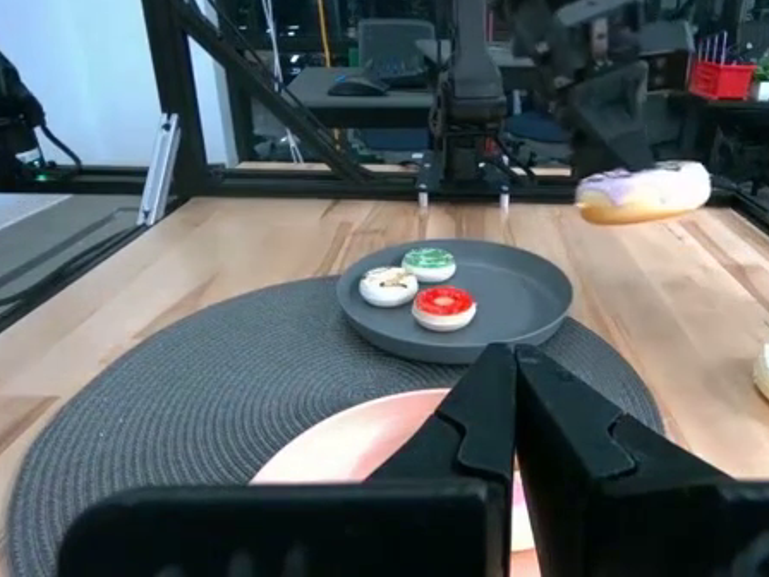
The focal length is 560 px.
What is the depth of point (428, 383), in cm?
37.6
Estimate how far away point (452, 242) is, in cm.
55.2
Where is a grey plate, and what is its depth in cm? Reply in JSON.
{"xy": [517, 285], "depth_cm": 50.6}
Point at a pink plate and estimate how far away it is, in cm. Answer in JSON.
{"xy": [339, 450], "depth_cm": 29.0}
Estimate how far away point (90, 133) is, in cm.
280.0
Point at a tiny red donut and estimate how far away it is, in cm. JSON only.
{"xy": [442, 301], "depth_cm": 44.1}
